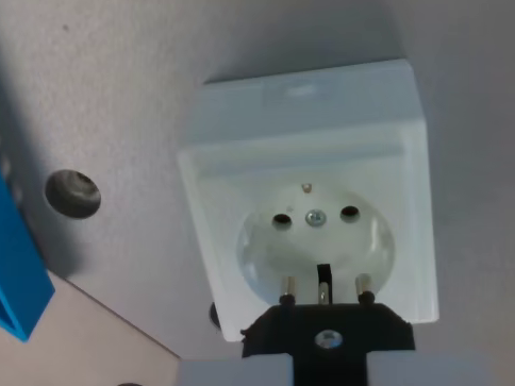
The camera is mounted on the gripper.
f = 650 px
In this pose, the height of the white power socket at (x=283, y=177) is 49 mm.
